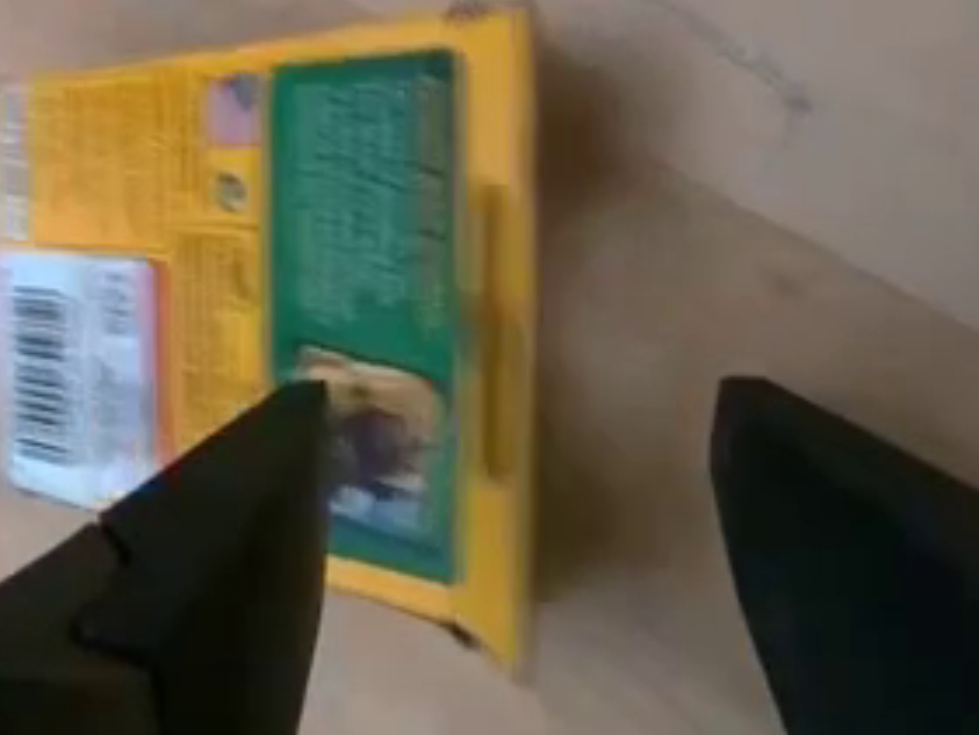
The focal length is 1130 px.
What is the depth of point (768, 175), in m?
0.113
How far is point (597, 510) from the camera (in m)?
0.129
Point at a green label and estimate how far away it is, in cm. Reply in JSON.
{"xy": [360, 224], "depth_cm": 12.9}
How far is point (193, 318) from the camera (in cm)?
15.1
